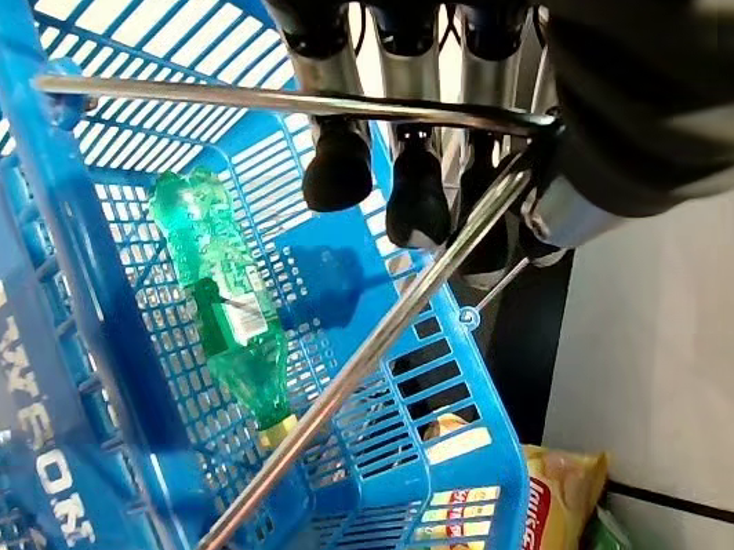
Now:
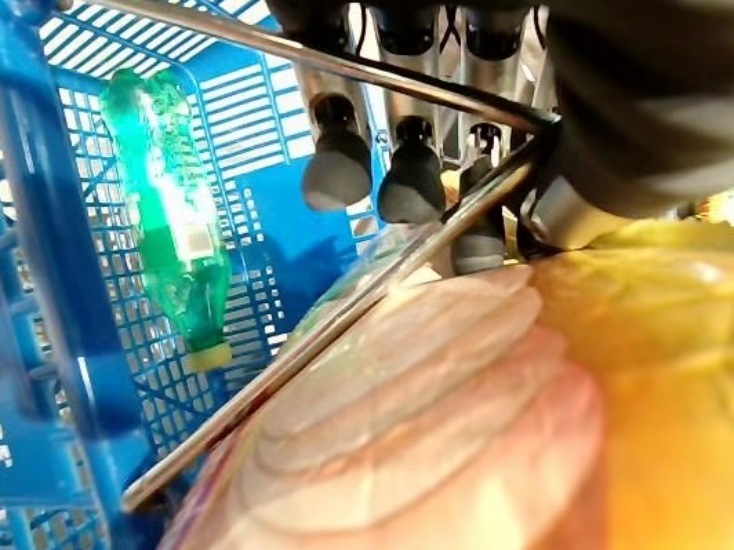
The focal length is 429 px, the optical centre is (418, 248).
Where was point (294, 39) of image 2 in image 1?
moved
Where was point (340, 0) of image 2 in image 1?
on the gripper
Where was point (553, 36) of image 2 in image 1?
on the gripper
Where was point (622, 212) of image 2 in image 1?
on the gripper
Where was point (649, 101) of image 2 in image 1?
on the gripper
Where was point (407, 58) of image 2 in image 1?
on the gripper
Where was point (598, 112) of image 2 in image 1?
on the gripper
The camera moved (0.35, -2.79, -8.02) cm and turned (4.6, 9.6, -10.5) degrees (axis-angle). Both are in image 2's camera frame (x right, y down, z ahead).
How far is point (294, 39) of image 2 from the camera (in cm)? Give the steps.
In image 1: it moved, so can't triangulate
Depth by eye ≈ 9.3 cm
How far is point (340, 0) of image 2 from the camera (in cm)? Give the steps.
In image 1: it moves with the camera, so can't triangulate
Depth by eye ≈ 7.9 cm
